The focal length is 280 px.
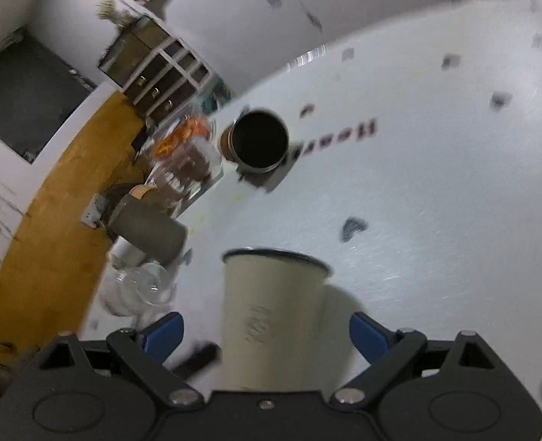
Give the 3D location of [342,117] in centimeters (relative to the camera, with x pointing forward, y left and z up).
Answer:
(34.8, -9.3, 13.7)

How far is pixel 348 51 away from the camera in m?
0.461

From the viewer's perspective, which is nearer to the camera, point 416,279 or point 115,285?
point 416,279

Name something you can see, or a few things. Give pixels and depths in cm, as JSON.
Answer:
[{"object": "cream cup", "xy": [275, 316], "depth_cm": 16.0}]

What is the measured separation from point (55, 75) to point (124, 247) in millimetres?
1566

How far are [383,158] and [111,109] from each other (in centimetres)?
160.1

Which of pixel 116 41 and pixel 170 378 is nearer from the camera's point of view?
pixel 170 378

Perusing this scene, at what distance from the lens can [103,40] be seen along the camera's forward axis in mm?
1092

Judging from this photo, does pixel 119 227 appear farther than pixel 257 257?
Yes

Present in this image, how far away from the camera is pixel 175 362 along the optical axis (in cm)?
28.7

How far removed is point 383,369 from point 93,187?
1483 millimetres

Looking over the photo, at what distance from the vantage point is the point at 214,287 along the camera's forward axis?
1.043 feet

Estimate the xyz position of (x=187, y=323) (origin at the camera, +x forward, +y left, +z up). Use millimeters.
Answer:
(313, 100, -121)

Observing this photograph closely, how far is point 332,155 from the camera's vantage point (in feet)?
1.038

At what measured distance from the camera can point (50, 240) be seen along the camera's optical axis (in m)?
0.994

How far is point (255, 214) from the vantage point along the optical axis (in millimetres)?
346

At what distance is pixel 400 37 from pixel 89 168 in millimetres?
1407

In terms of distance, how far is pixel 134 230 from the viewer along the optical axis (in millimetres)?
383
